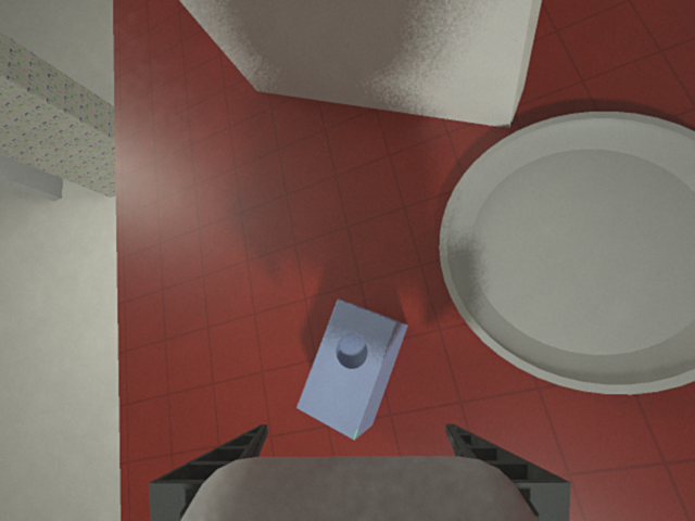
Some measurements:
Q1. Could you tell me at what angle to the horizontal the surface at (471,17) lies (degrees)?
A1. 90 degrees

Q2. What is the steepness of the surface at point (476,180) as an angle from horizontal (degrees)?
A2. 37 degrees

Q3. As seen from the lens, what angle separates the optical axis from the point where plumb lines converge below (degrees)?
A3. 23 degrees

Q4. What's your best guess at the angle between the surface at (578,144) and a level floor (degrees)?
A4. 25 degrees

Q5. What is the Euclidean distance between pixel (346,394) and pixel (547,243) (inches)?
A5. 5.3 inches

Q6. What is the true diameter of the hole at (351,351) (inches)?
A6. 0.7 inches

